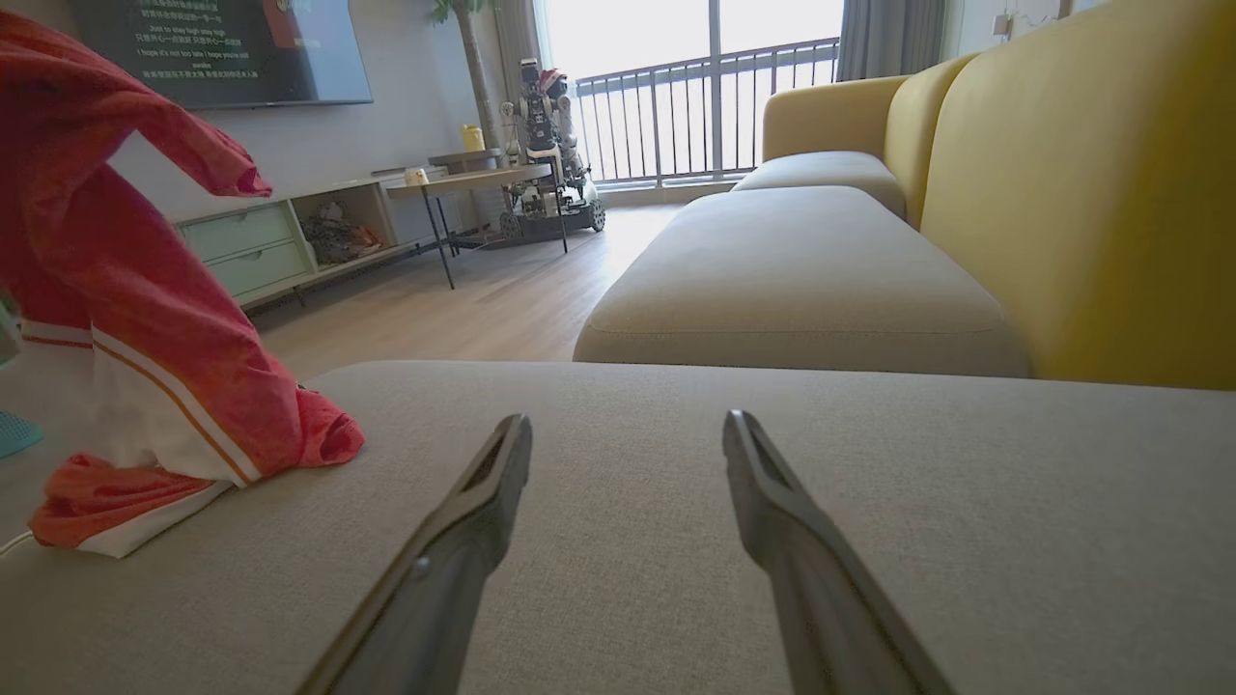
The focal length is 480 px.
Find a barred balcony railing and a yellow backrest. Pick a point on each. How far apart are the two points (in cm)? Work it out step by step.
Barred balcony railing: pixel (667, 117), depth: about 324.1 cm
Yellow backrest: pixel (1079, 208), depth: about 47.0 cm
Gap in the image plane: about 141.3 cm
Depth gap = 324.1 - 47.0 = 277.1 cm
Straight-line distance = sqrt(gap in the image plane^2 + depth gap^2) = sqrt(141.3^2 + 277.1^2) = 311.0 cm
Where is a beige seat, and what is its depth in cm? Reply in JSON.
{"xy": [787, 278], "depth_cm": 67.5}
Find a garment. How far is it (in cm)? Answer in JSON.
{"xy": [208, 421], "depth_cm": 31.3}
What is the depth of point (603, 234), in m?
2.701
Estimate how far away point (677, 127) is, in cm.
325.7
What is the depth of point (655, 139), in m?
3.342
